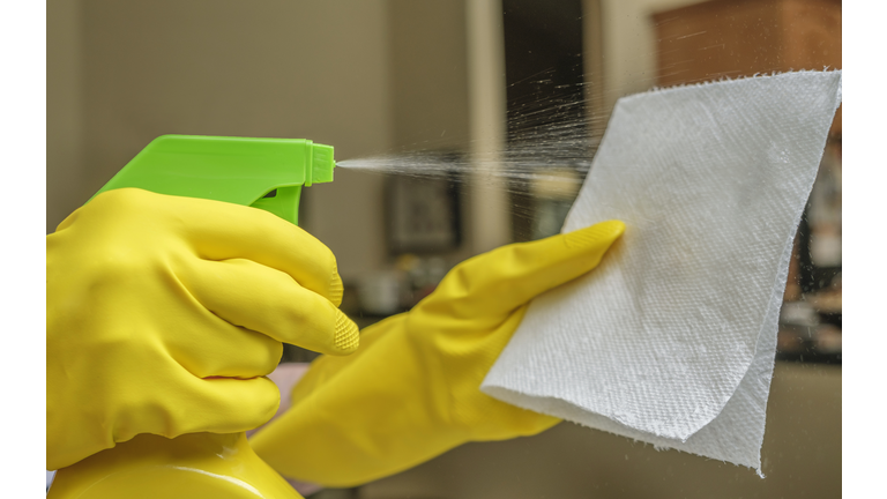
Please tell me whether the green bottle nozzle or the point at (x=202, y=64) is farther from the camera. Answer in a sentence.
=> I'd go with the point at (x=202, y=64).
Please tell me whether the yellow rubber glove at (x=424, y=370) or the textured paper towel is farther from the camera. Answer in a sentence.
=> I'd go with the yellow rubber glove.
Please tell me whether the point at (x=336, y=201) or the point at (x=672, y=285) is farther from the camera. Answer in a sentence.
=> I'd go with the point at (x=336, y=201).
